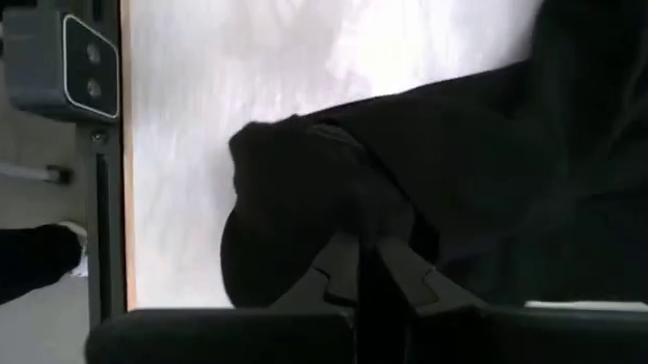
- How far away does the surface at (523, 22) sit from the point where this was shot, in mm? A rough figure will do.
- 237 millimeters
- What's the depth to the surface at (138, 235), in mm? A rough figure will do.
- 204 millimeters
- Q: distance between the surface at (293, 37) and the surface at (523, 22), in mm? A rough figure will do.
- 164 millimeters
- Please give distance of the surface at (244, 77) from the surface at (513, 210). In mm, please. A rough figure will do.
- 179 millimeters
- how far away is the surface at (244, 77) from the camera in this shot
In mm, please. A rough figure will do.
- 213 millimeters
